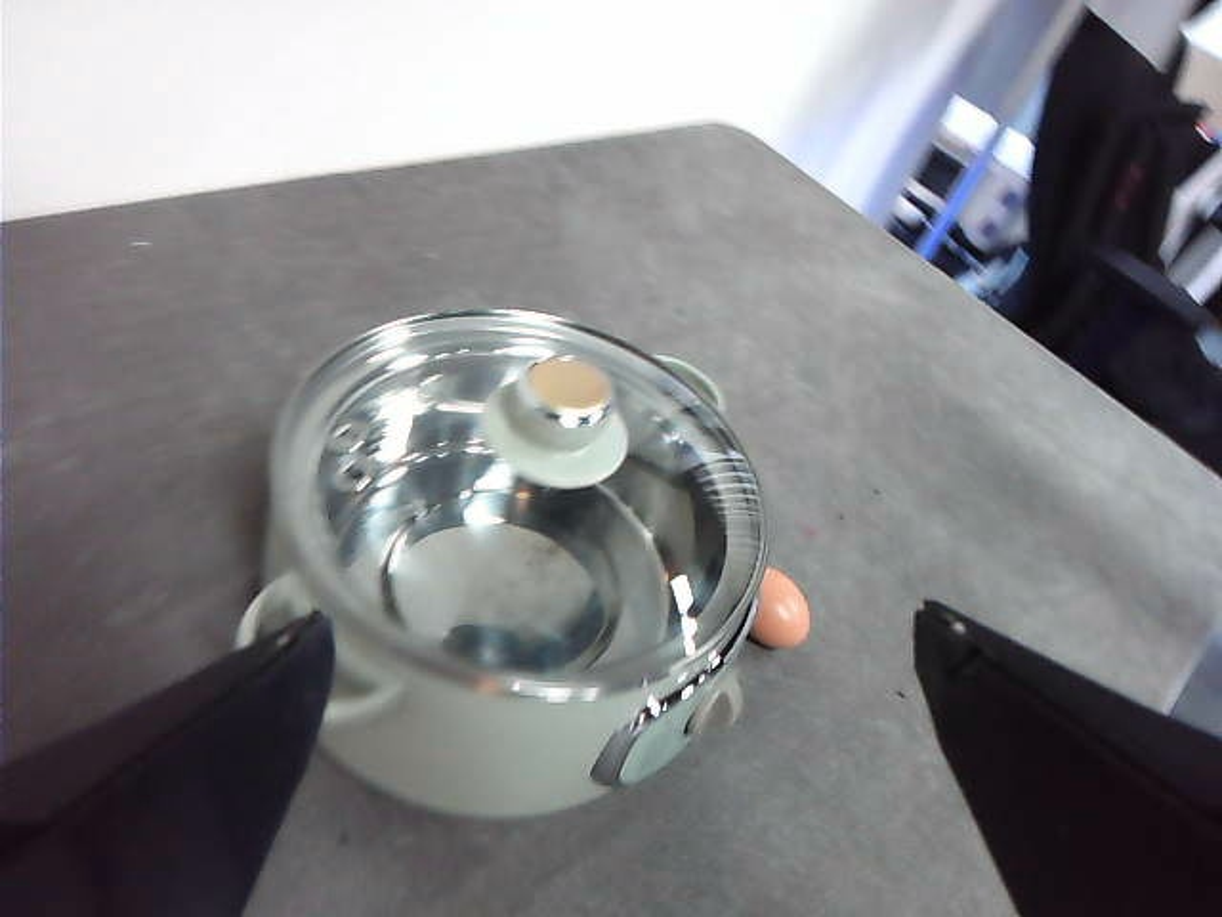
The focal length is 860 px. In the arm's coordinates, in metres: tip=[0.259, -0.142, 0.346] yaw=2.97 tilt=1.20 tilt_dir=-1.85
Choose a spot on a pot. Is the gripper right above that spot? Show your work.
Pot: pixel (501, 591)
Spot straight below the gripper: below the picture
Gap right in the picture ≈ 0.000 m
Gap up in the picture ≈ 0.241 m
Picture right, in the arm's axes = (cos(yaw), sin(yaw)) = (cos(2.97), sin(2.97)) = (-0.985, 0.171)
Picture up, in the arm's axes = (-sin(yaw), cos(yaw)) = (-0.171, -0.985)
Move = gap right × picture right + gap up × picture up = 0.000 × (-0.985, 0.171) + 0.241 × (-0.171, -0.985) = (-0.041, -0.237) m
New position = tip + move = (0.259, -0.142) + (-0.041, -0.237) = (0.218, -0.379) m
Distance to move = √((-0.041)² + (-0.237)²) = 0.241 m
Lined up (within 0.02 m)? 0.241 ≥ 0.02, so no
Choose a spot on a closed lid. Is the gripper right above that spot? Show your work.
Closed lid: pixel (516, 505)
Spot straight below the gripper: below the picture
Gap right in the picture ≈ 0.001 m
Gap up in the picture ≈ 0.291 m
Picture right, in the arm's axes = (cos(yaw), sin(yaw)) = (cos(2.97), sin(2.97)) = (-0.985, 0.171)
Picture up, in the arm's axes = (-sin(yaw), cos(yaw)) = (-0.171, -0.985)
Move = gap right × picture right + gap up × picture up = 0.001 × (-0.985, 0.171) + 0.291 × (-0.171, -0.985) = (-0.051, -0.286) m
New position = tip + move = (0.259, -0.142) + (-0.051, -0.286) = (0.208, -0.428) m
Distance to move = √((-0.051)² + (-0.286)²) = 0.291 m
Lined up (within 0.02 m)? 0.291 ≥ 0.02, so no
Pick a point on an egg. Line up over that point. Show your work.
Egg: pixel (778, 612)
Spot straight below the gripper: below the picture
Gap right in the picture ≈ 0.175 m
Gap up in the picture ≈ 0.258 m
Picture right, in the arm's axes = (cos(yaw), sin(yaw)) = (cos(2.97), sin(2.97)) = (-0.985, 0.171)
Picture up, in the arm's axes = (-sin(yaw), cos(yaw)) = (-0.171, -0.985)
Move = gap right × picture right + gap up × picture up = 0.175 × (-0.985, 0.171) + 0.258 × (-0.171, -0.985) = (-0.216, -0.224) m
New position = tip + move = (0.259, -0.142) + (-0.216, -0.224) = (0.043, -0.366) m
Distance to move = √((-0.216)² + (-0.224)²) = 0.311 m
Lined up to begin with (within 0.02 m)? 0.311 ≥ 0.02, so no
